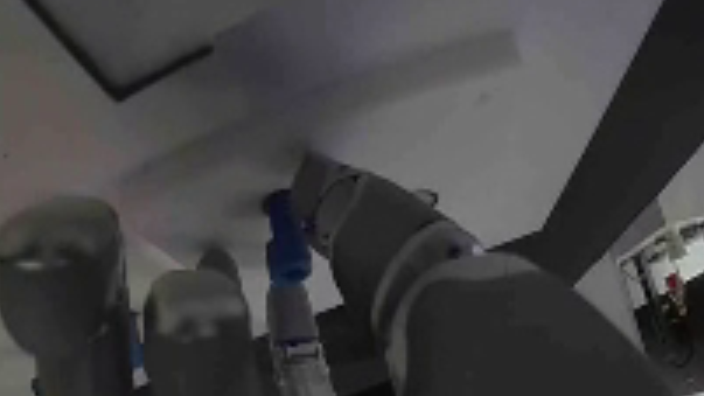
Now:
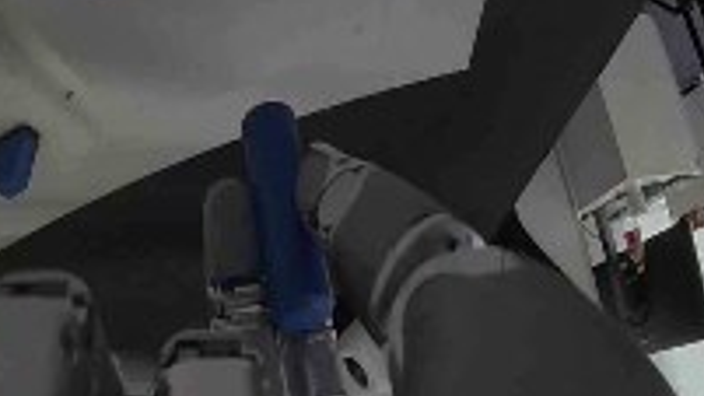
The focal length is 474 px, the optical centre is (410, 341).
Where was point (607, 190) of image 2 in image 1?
[647, 237]
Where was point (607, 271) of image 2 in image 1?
[649, 314]
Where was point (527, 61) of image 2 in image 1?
[591, 210]
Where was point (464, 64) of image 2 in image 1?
[539, 224]
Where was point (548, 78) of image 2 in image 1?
[607, 214]
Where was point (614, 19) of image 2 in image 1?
[668, 168]
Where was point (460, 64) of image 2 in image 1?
[536, 224]
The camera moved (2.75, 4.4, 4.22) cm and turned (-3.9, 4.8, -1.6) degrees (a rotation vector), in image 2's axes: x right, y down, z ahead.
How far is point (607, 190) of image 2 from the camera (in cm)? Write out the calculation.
In image 1: (647, 237)
Lens distortion: too large to triangulate
Depth by eye ~ 156.3 cm
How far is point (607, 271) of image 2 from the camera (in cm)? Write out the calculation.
In image 1: (649, 314)
Lens distortion: too large to triangulate
Depth by eye ~ 185.9 cm
